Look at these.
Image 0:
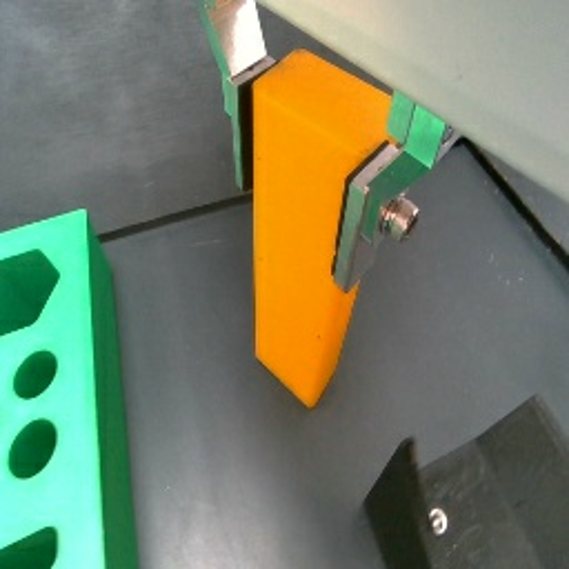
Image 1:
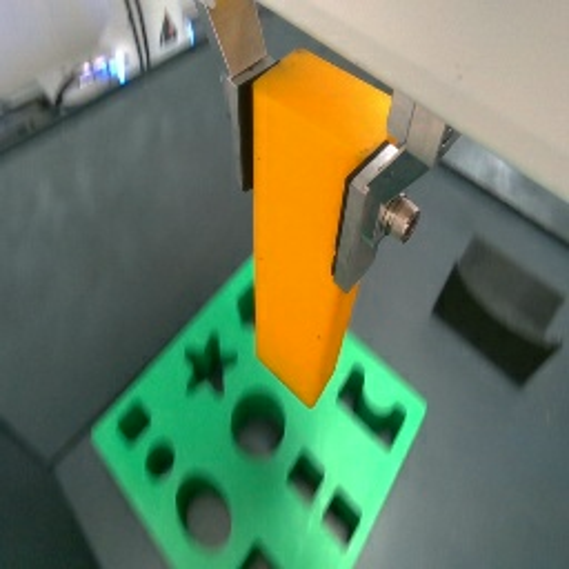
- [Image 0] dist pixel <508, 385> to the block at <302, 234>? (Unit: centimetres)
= 18.8
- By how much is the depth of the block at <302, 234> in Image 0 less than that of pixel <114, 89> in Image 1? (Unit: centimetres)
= 23.6
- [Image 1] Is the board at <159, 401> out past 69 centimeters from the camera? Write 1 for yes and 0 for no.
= 0
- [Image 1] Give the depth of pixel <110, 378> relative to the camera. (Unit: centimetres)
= 38.2
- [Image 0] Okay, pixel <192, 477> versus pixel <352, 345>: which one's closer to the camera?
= pixel <192, 477>
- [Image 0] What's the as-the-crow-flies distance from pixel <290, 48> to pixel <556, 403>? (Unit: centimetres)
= 29.0
